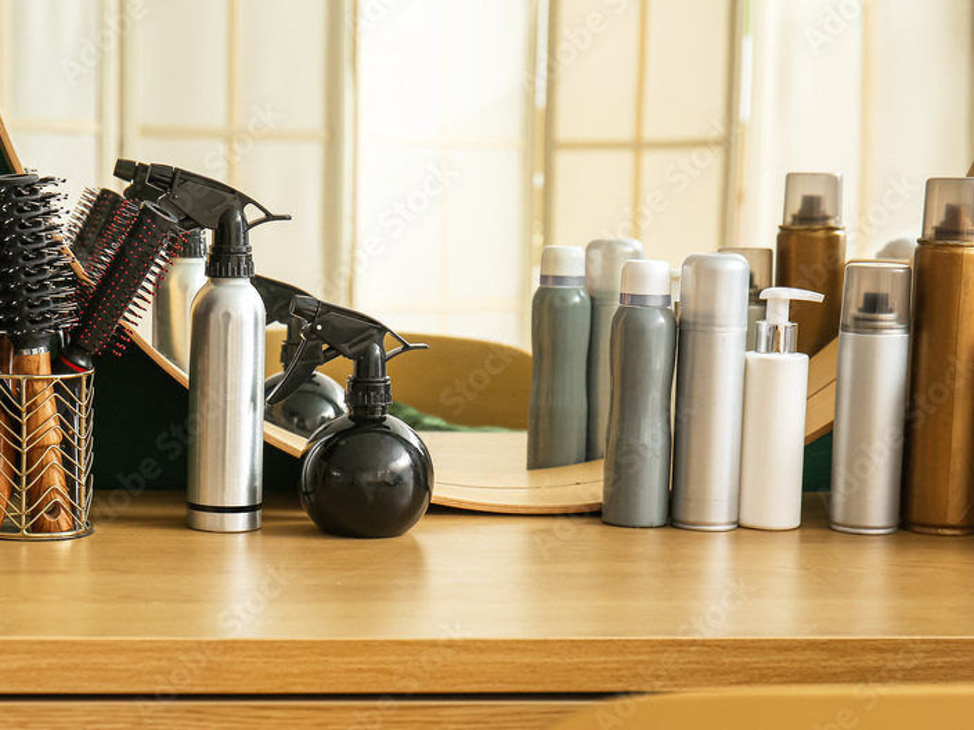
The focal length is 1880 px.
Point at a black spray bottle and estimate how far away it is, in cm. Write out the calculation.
Pixel: (364, 440)
Edge pixels: (331, 304), (381, 537)
Size in pixels = sqrt((381 - 331)^2 + (537 - 304)^2) = 238 px
Physical size: about 16.2 cm
Depth = focal length * physical size / size in pixels = 1880 * 16.2 / 238 = 128.0 cm
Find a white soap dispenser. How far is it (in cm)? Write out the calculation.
Pixel: (775, 418)
Edge pixels: (767, 528), (783, 288)
Size in pixels = sqrt((783 - 767)^2 + (528 - 288)^2) = 241 px
Physical size: about 17.0 cm
Depth = focal length * physical size / size in pixels = 1880 * 17.0 / 241 = 132.6 cm
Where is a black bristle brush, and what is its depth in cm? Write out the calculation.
Pixel: (28, 331)
Edge pixels: (17, 176), (33, 530)
Size in pixels = sqrt((33 - 17)^2 + (530 - 176)^2) = 354 px
Physical size: about 23.6 cm
Depth = focal length * physical size / size in pixels = 1880 * 23.6 / 354 = 125.3 cm
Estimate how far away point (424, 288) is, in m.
1.426
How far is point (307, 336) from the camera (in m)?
1.378
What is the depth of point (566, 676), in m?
1.059
